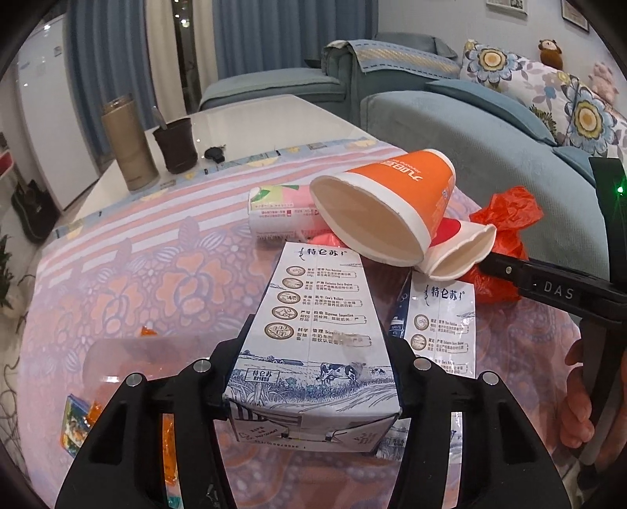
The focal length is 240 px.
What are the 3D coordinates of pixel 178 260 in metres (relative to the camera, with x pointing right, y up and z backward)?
(-0.144, -0.001, -0.229)

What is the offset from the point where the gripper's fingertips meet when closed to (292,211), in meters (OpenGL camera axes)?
(-0.017, 0.075, -0.071)

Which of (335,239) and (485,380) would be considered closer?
(485,380)

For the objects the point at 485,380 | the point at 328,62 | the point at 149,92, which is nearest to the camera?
the point at 485,380

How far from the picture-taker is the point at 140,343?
0.162 metres

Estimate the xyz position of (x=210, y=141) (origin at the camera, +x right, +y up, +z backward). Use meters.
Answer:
(-0.245, 0.279, -0.486)

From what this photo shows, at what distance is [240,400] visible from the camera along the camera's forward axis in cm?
6.0

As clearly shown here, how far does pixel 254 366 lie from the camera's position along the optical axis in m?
0.071

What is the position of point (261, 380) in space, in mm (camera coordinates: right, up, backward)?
(-16, -37, -67)

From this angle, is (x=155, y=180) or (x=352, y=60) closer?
(x=155, y=180)

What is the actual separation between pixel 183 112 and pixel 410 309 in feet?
7.344

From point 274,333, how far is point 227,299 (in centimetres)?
12.9

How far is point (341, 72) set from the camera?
95.0 cm

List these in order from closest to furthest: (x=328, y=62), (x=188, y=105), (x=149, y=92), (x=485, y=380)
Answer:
1. (x=485, y=380)
2. (x=328, y=62)
3. (x=149, y=92)
4. (x=188, y=105)

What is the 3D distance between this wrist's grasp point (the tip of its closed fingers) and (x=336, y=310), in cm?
3.1

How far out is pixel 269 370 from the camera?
70mm

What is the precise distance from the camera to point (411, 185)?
0.149 m

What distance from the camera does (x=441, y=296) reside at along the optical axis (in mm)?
154

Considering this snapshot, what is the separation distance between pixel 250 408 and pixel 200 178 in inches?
14.95

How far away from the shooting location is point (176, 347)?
0.538 feet

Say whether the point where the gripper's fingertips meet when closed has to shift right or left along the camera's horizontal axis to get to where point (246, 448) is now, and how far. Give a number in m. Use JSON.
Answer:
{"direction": "left", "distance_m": 0.044}

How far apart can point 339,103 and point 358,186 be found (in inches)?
46.41

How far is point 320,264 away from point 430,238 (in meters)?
0.072

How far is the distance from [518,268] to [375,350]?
0.136 metres

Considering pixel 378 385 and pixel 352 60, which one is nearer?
pixel 378 385

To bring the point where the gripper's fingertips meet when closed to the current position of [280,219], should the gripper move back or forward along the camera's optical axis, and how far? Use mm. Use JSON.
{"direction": "forward", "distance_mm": 72}

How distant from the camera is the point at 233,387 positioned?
0.064m
